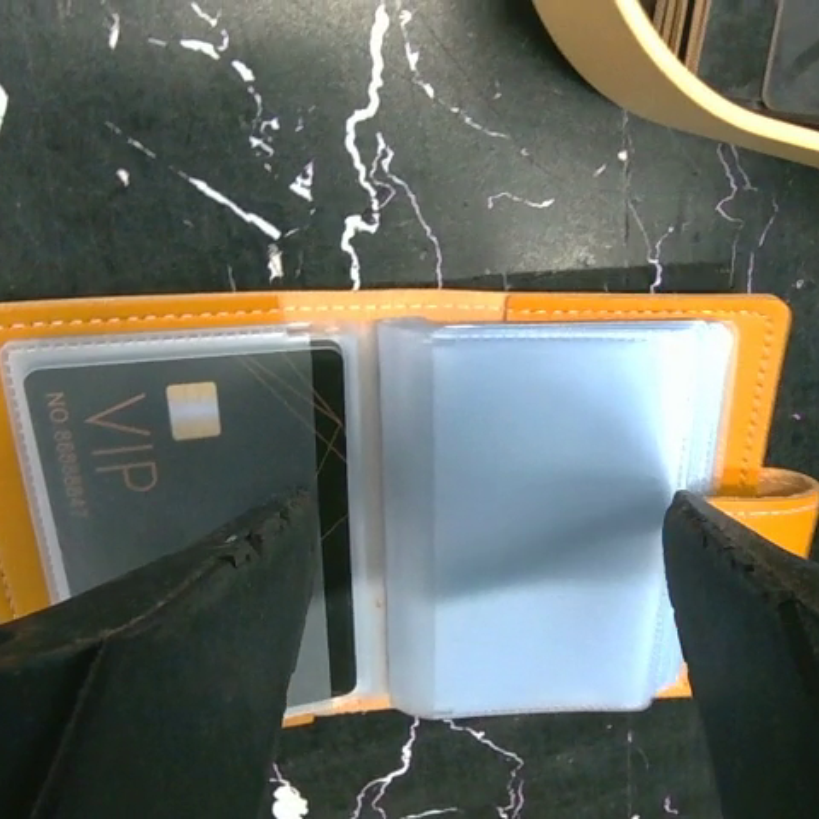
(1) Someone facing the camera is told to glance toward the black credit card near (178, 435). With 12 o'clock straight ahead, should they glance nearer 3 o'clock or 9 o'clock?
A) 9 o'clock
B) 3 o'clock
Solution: B)
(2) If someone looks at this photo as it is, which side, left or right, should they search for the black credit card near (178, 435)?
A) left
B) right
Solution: A)
